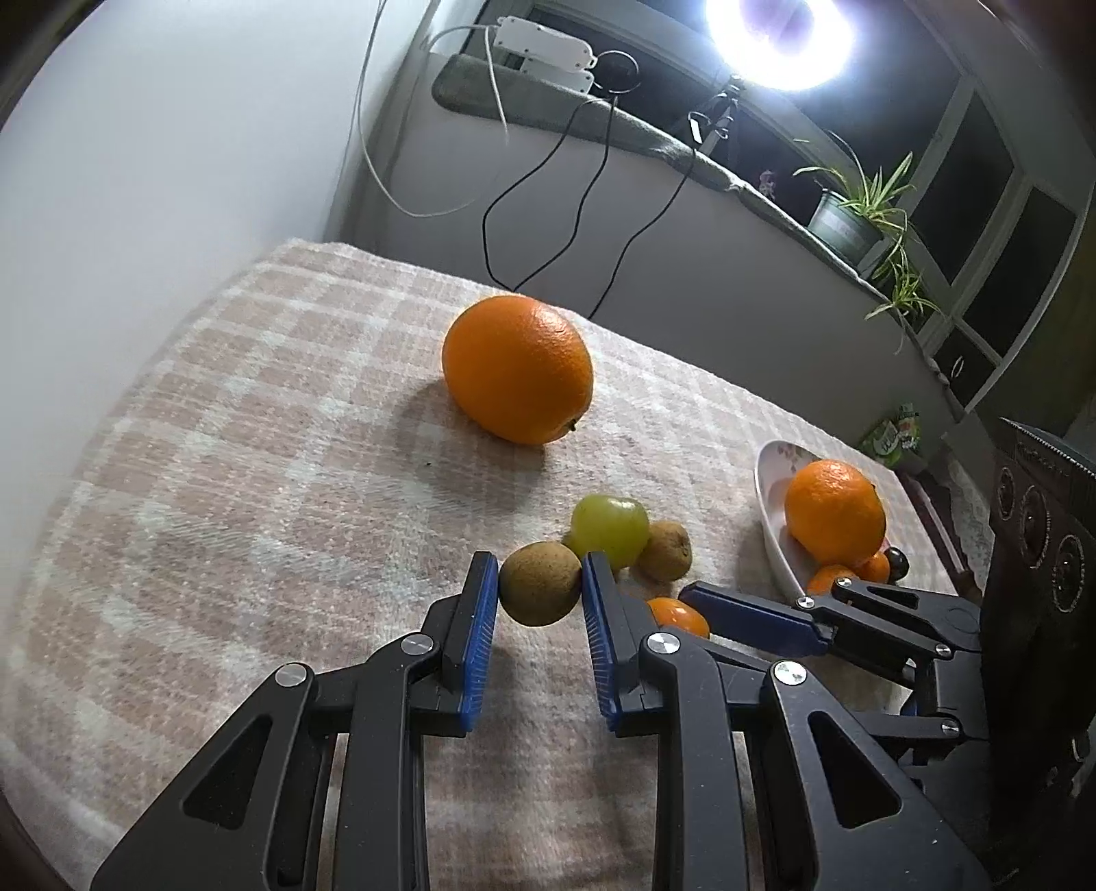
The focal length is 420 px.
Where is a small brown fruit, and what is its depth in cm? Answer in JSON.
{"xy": [538, 576], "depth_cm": 11.5}
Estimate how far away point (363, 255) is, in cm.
26.9
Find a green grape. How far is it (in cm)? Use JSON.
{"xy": [607, 524], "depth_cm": 16.5}
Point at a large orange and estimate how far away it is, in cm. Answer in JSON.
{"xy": [515, 363], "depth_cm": 17.1}
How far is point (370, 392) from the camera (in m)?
0.188
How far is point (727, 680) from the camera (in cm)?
6.9
